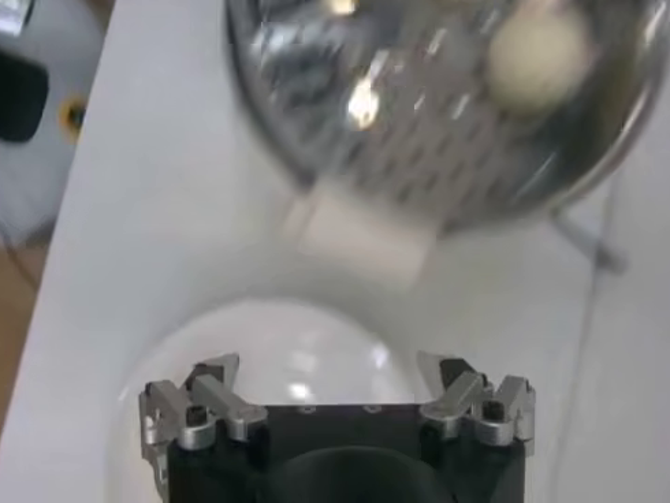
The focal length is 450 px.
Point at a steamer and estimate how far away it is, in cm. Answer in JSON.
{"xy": [442, 138], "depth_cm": 33.8}
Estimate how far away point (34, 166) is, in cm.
88.0
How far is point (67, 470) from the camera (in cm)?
42.6
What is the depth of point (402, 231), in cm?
27.8
